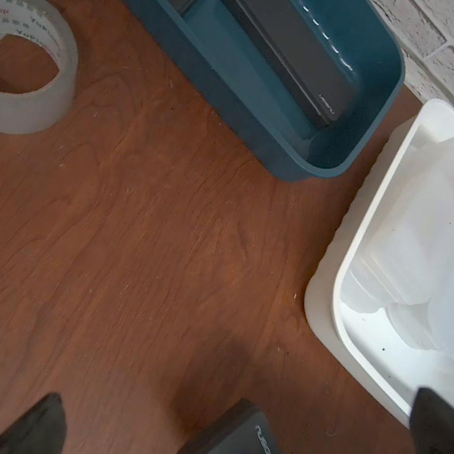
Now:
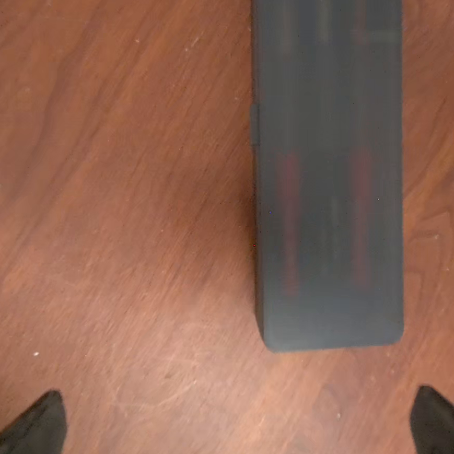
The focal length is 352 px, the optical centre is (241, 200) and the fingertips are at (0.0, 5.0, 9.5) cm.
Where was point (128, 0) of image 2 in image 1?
[85, 267]
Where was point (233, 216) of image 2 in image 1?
[149, 392]
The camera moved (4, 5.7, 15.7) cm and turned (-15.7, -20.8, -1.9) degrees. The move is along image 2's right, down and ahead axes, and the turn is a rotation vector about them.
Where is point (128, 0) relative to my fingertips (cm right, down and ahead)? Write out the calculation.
In image 1: (85, 267)
Lens distortion: small, but non-square pixels can throw off triangulation
Depth ~ 17.9 cm
Right of the camera ~ -5.8 cm
Down from the camera ~ -9.6 cm
Offset = (right, down, depth) - fingertips = (-5.8, -9.6, 17.9) - (0.0, 5.0, 9.5) = (-5.8, -14.6, 8.4) cm
Would closing now pinch that exact spot? no
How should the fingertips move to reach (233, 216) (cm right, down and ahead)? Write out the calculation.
In image 1: (149, 392)
Lens distortion: small, but non-square pixels can throw off triangulation
Depth ~ 18.8 cm
Right of the camera = (x - centre x) * depth / focal length = (233 - 241) * 18.8 / 352 = -0.4 cm
Down from the camera = (y - centre y) * depth / focal length = (216 - 200) * 18.8 / 352 = 0.9 cm
Offset = (right, down, depth) - fingertips = (-0.4, 0.9, 18.8) - (0.0, 5.0, 9.5) = (-0.4, -4.1, 9.3) cm
Would closing now pinch that exact spot? no
